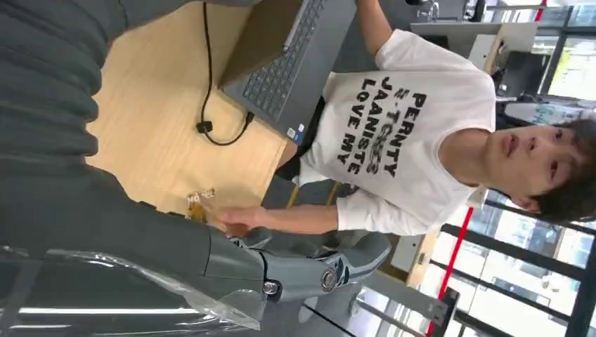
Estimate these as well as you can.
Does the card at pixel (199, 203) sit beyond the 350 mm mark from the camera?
yes

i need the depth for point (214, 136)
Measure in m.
0.50 m

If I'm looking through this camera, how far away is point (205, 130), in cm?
47 cm

